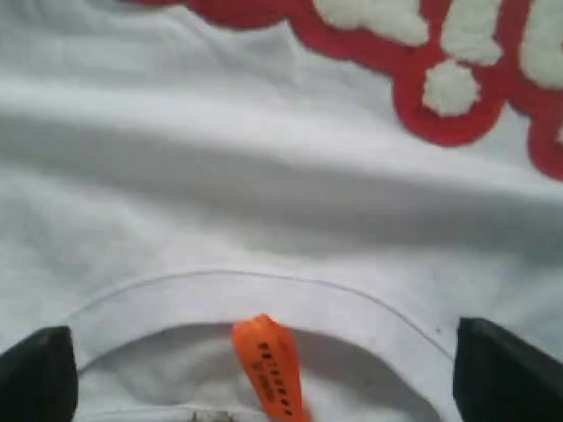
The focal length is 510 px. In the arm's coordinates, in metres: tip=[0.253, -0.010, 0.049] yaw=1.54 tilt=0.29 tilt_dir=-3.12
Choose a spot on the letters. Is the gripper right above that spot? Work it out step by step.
Letters: at (446, 53)
Spot straight below the gripper: (265, 298)
Gap right in the image ≈ 0.064 m
Gap up in the image ≈ 0.088 m
Image right, in the arm's axes = (cos(yaw), sin(yaw)) = (cos(1.54), sin(1.54)) = (0.031, 1.000)
Image up, in the arm's axes = (-sin(yaw), cos(yaw)) = (-1.000, 0.031)
Move = gap right × image right + gap up × image up = 0.064 × (0.031, 1.000) + 0.088 × (-1.000, 0.031) = (-0.086, 0.067) m
New position = tip + move = (0.253, -0.010) + (-0.086, 0.067) = (0.167, 0.057) m
Distance to move = √((-0.086)² + 0.067²) = 0.109 m
Lined up (within 0.02 m)? 0.109 ≥ 0.02, so no
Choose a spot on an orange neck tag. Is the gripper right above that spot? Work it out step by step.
Orange neck tag: at (271, 372)
Spot straight below the gripper: (265, 298)
Gap right in the image ≈ 0.002 m
Gap up in the image ≈ -0.026 m
Image right, in the arm's axes = (cos(yaw), sin(yaw)) = (cos(1.54), sin(1.54)) = (0.031, 1.000)
Image up, in the arm's axes = (-sin(yaw), cos(yaw)) = (-1.000, 0.031)
Move = gap right × image right + gap up × image up = 0.002 × (0.031, 1.000) + (-0.026) × (-1.000, 0.031) = (0.026, 0.001) m
New position = tip + move = (0.253, -0.010) + (0.026, 0.001) = (0.279, -0.009) m
Distance to move = √(0.026² + 0.001²) = 0.026 m
Lined up (within 0.02 m)? 0.026 ≥ 0.02, so no
